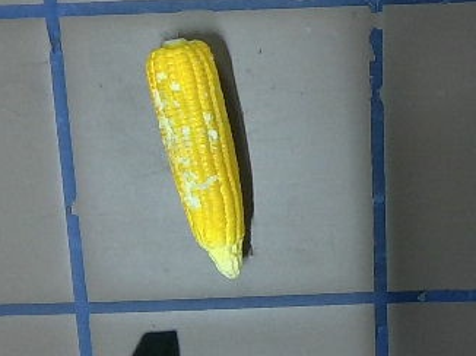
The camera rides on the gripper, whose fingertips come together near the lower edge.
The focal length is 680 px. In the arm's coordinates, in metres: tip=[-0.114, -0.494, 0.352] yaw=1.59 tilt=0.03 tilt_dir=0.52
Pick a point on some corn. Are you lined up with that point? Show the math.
Corn: at (189, 105)
Going straight down, the gripper lands at: (341, 114)
Offset right in the picture ≈ -0.106 m
Offset up in the picture ≈ 0.015 m
Picture right, in the arm's axes = (cos(yaw), sin(yaw)) = (cos(1.59), sin(1.59)) = (-0.019, 1.000)
Picture up, in the arm's axes = (-sin(yaw), cos(yaw)) = (-1.000, -0.019)
Move = offset right * picture right + offset up * picture up = -0.106 * (-0.019, 1.000) + 0.015 * (-1.000, -0.019) = (-0.013, -0.106) m
New position = tip + move = (-0.114, -0.494) + (-0.013, -0.106) = (-0.127, -0.600) m
Distance to move = sqrt((-0.013)^2 + (-0.106)^2) = 0.107 m
Lined up (within 0.02 m)? 0.107 >= 0.02, so no
